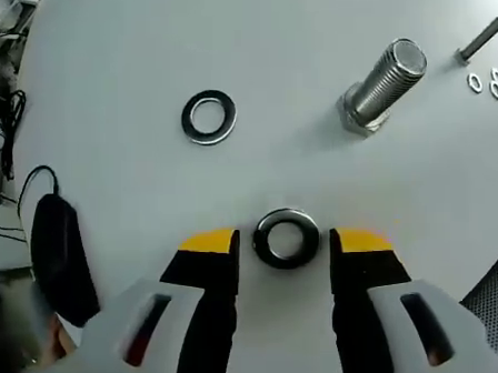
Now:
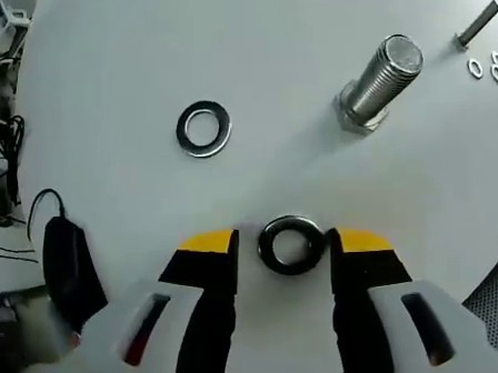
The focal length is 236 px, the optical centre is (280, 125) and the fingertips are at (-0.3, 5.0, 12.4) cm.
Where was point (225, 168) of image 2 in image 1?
[227, 157]
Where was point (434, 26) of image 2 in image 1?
[437, 38]
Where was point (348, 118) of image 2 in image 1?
[351, 118]
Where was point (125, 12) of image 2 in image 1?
[141, 2]
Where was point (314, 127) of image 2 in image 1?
[316, 124]
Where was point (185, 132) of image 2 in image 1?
[190, 119]
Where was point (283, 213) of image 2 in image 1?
[280, 206]
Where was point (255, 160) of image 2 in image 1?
[256, 151]
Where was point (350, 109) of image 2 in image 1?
[354, 109]
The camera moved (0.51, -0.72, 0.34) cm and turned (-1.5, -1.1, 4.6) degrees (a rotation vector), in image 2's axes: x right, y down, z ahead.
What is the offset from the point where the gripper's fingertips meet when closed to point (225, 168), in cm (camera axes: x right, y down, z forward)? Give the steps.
Same point in image 1: (227, 157)
Lens distortion: small
With the camera's turn undone = (227, 157) rotated by (1.5, 1.1, -4.6) degrees = (234, 155)
Parallax in y = 155 − 168 = -13 px
Pixels from centre = 155 − 125 = 30 px
Depth = (focal length × move down − pixels from centre × move ahead) / parallax = (236 × (-0.72) − 30 × 0.34) / (-13) = (-169.92 − 10.2) / (-13) = -180.12 / (-13) = 13.9 cm
Right of the camera ≈ -3.4 cm
Down from the camera ≈ 2.6 cm
Offset = (right, down, depth) − fingertips = (-3.4, 2.6, 13.9) − (-0.3, 5.0, 12.4) = (-3.1, -2.4, 1.5) cm
Would the fingertips close on that exact spot? no
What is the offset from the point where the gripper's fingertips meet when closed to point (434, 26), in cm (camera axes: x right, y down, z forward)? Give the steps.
Same point in image 1: (437, 38)
Lens distortion: too large to triangulate
Depth by eye ≈ 16.1 cm
Right of the camera ≈ 13.5 cm
Down from the camera ≈ -8.8 cm
Offset = (right, down, depth) − fingertips = (13.5, -8.8, 16.1) − (-0.3, 5.0, 12.4) = (13.8, -13.8, 3.7) cm
Would the fingertips close on that exact spot? no
